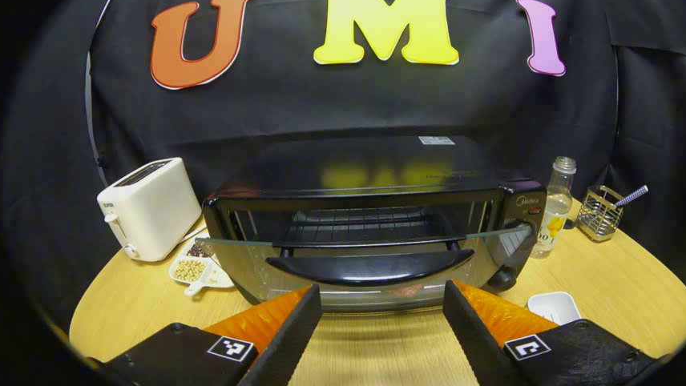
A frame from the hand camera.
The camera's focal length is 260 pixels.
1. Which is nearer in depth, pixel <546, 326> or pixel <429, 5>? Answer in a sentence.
Between pixel <546, 326> and pixel <429, 5>, the lens is nearest to pixel <546, 326>.
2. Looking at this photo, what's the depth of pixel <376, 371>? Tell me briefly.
Judging by eye, pixel <376, 371> is 205 mm from the camera.
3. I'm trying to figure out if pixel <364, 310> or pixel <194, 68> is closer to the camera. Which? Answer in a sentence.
Between pixel <194, 68> and pixel <364, 310>, the nearer to the camera turns out to be pixel <364, 310>.
